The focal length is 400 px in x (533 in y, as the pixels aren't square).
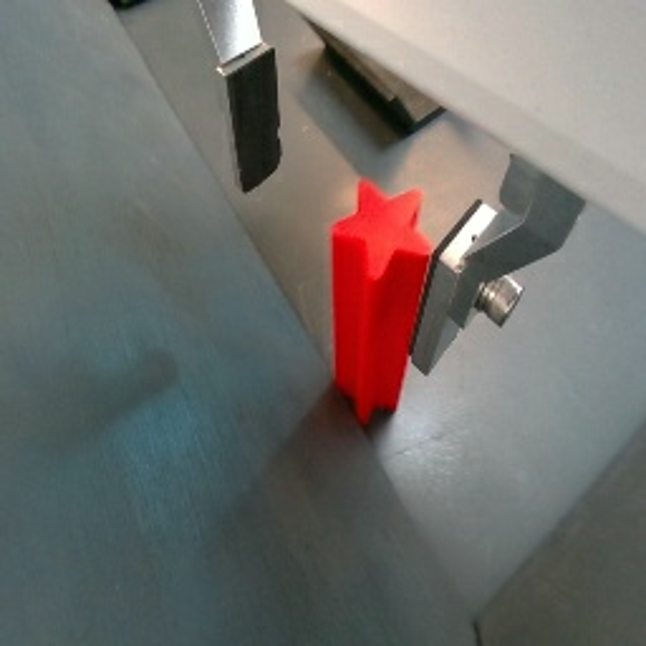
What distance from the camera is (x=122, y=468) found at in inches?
4.59

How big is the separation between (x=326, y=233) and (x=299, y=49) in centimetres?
17.2

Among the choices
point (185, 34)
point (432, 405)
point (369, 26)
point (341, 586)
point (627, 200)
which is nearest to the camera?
point (627, 200)

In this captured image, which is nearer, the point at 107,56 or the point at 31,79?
the point at 31,79

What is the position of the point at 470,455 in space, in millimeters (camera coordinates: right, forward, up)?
(81, 205, -52)

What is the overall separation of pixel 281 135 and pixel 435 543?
0.246m

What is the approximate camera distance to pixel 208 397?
15.3 cm

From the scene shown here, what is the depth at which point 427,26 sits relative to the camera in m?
0.073

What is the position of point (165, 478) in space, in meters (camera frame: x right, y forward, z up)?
(-0.047, 0.123, -0.037)

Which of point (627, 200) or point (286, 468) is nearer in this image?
point (627, 200)

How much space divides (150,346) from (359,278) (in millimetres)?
82

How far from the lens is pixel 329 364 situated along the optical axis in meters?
0.230

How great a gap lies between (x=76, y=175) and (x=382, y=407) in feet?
0.583

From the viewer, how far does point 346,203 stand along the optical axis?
281 millimetres

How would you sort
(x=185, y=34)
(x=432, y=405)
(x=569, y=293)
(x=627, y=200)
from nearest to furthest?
1. (x=627, y=200)
2. (x=432, y=405)
3. (x=569, y=293)
4. (x=185, y=34)

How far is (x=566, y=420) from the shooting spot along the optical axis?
20.9 centimetres

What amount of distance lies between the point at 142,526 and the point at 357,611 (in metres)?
0.075

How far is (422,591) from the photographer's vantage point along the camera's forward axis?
0.159m

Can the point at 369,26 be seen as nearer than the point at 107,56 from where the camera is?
Yes

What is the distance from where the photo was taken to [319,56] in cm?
35.5

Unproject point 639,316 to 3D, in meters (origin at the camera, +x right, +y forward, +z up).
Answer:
(0.192, 0.231, 0.003)

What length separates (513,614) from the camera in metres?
0.162

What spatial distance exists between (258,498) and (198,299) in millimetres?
81
